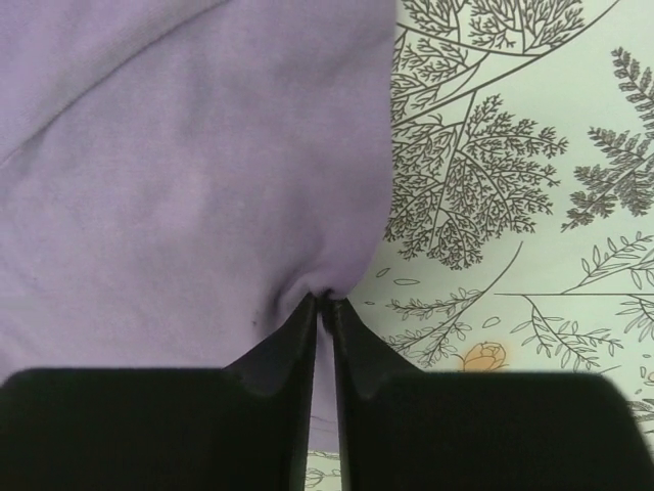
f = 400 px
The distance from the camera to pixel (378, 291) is 15cm.
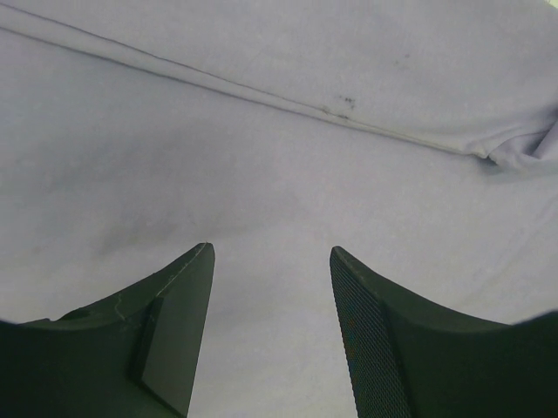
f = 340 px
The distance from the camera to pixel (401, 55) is 21cm.
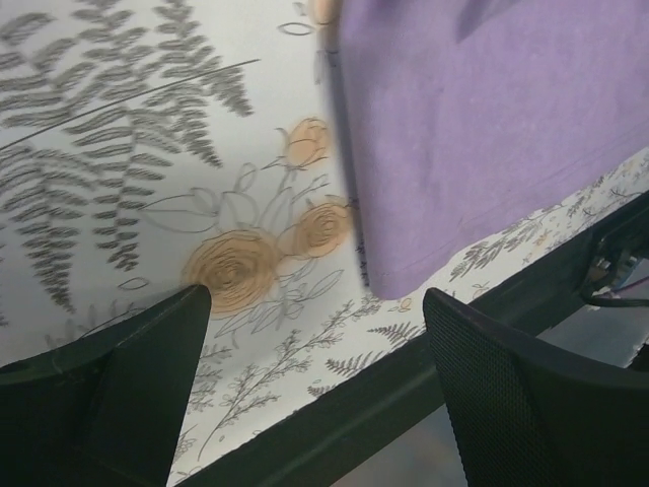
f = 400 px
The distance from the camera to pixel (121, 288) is 13cm.
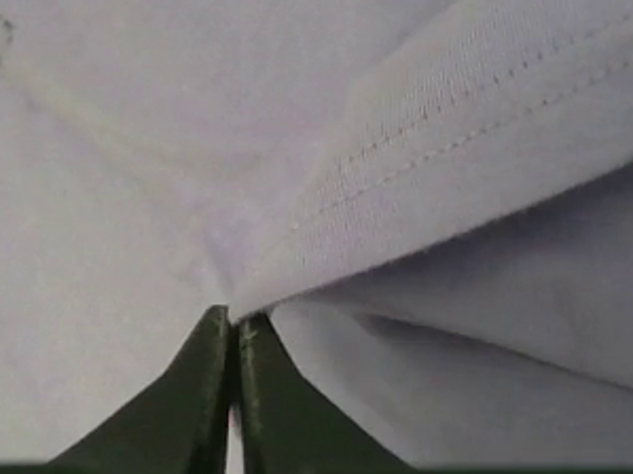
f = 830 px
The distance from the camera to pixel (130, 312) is 23cm.
